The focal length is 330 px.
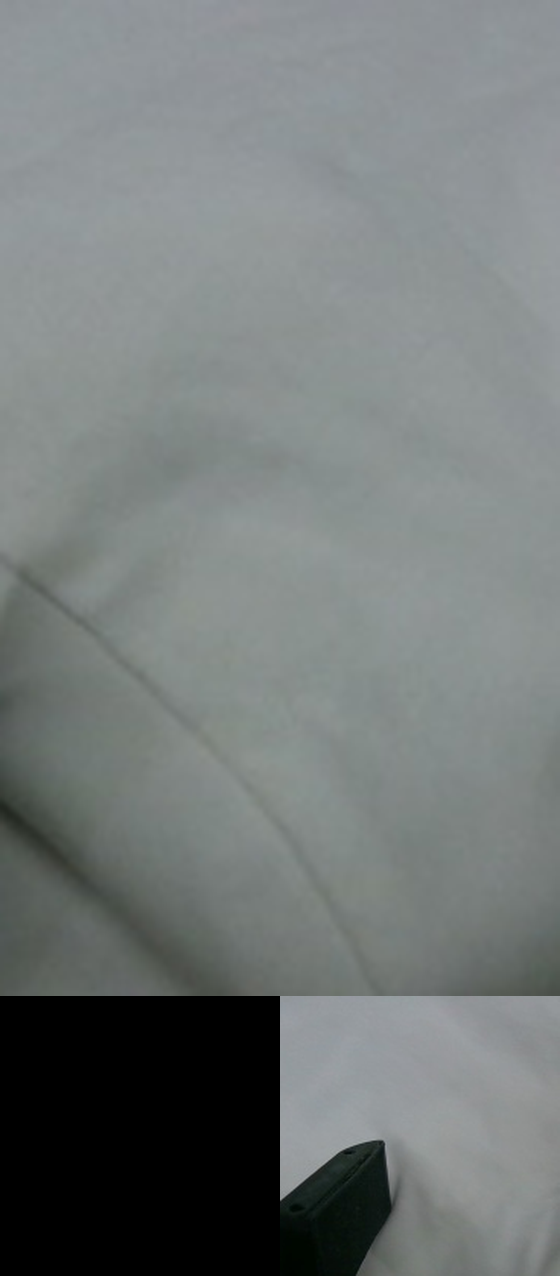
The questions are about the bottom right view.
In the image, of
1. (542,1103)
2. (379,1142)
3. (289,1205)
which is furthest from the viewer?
(542,1103)

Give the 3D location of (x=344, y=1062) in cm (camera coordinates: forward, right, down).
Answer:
(13.5, -2.7, -2.8)

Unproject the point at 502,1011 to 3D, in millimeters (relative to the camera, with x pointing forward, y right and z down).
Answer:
(135, 35, -52)

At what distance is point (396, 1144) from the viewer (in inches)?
4.50

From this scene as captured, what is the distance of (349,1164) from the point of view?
3.19 inches

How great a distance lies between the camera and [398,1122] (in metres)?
0.121

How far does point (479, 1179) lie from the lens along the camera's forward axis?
107mm

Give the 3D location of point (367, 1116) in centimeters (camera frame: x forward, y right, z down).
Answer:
(12.4, -1.8, -0.7)

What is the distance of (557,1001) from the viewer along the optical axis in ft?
0.436

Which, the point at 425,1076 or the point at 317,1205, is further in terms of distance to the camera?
the point at 425,1076

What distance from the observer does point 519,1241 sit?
94 mm

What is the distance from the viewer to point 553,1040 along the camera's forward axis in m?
0.124

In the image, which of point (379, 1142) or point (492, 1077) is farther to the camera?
point (492, 1077)

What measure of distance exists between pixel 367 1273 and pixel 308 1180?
3.1 cm

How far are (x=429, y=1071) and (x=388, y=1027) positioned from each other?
0.028m

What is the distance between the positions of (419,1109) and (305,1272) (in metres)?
0.068

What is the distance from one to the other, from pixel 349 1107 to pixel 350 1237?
59mm

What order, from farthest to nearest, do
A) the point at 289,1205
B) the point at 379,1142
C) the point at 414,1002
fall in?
the point at 414,1002 → the point at 379,1142 → the point at 289,1205

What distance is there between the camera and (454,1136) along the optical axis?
0.115 meters

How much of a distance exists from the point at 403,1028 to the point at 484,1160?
65mm

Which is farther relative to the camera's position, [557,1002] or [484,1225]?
[557,1002]

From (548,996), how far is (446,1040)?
5.0 centimetres

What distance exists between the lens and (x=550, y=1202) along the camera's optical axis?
0.099m
